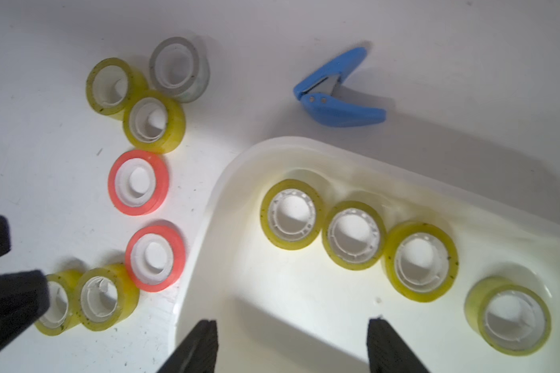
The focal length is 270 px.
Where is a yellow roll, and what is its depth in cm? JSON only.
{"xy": [106, 294], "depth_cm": 23.7}
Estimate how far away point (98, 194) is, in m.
0.246
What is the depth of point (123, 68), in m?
0.231
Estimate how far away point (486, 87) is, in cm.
20.1
